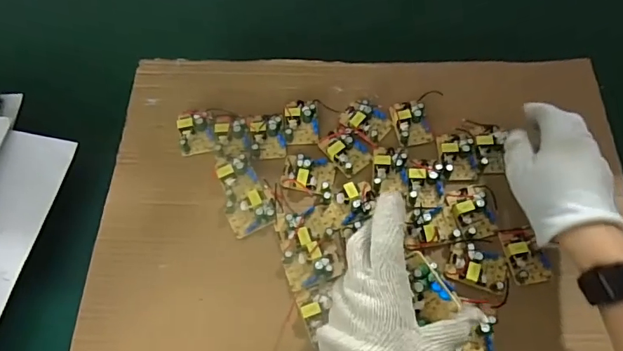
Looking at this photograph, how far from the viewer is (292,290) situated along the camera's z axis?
0.414 m

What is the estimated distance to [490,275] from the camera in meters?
0.414

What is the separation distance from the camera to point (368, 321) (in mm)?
315

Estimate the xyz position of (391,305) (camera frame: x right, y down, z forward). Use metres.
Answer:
(0.054, 0.088, 0.311)

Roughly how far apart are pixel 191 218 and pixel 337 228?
0.140 meters

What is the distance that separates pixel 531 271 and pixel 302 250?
209 mm

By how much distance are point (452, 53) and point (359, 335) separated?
695mm

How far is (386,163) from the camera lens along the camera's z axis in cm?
45.0

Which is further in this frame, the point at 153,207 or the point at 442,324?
the point at 153,207

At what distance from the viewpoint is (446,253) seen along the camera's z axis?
0.428m

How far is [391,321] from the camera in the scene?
1.015 feet

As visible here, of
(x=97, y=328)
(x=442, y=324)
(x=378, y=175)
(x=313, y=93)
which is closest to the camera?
(x=442, y=324)

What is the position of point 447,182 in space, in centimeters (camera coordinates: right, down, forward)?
(13.6, 0.7, 45.7)

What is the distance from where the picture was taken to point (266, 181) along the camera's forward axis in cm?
45.1

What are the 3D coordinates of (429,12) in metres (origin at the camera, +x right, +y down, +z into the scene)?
(0.222, -0.308, 0.867)

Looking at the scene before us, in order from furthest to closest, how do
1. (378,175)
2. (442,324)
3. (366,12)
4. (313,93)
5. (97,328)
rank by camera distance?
(366,12), (313,93), (378,175), (97,328), (442,324)

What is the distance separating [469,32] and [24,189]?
2.464 ft

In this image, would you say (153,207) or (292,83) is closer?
(153,207)

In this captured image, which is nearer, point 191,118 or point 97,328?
point 97,328

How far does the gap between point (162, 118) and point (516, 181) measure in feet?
1.175

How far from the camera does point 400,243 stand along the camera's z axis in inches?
12.66

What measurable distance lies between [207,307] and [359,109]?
0.247 m

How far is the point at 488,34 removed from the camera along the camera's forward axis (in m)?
0.831
